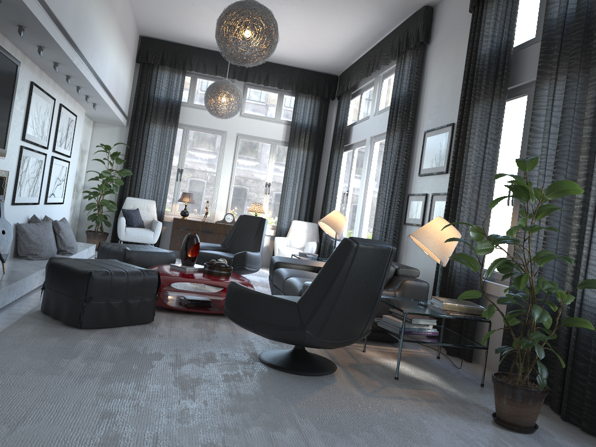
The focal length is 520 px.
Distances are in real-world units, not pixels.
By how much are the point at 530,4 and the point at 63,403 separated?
4.03 meters

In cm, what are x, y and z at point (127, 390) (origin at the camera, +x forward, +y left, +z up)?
(231, 76, -84)

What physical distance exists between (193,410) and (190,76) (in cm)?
678

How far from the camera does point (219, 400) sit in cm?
235

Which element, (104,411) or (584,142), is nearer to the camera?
(104,411)

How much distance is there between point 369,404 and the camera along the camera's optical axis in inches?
101

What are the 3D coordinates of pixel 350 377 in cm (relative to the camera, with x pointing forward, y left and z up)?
(298, -30, -101)

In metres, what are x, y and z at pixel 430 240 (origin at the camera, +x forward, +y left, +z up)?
(3.43, -0.88, -0.25)

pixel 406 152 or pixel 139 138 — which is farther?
pixel 139 138

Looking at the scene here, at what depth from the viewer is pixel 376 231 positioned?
5858 mm

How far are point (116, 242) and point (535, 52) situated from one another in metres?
6.35

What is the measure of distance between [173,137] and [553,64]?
5917mm

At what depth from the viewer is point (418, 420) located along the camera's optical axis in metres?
2.45

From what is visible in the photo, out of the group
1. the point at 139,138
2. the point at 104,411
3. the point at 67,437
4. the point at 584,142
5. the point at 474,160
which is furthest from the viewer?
the point at 139,138

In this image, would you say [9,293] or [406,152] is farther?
[406,152]

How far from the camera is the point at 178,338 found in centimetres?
330

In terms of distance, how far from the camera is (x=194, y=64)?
801 cm

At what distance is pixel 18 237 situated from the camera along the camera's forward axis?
4.67 metres

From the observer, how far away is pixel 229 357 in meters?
3.02

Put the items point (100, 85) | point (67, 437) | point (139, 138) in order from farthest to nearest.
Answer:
point (139, 138)
point (100, 85)
point (67, 437)

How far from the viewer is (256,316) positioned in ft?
9.38

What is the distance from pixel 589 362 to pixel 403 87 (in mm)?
3776

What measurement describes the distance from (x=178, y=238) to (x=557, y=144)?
571 centimetres
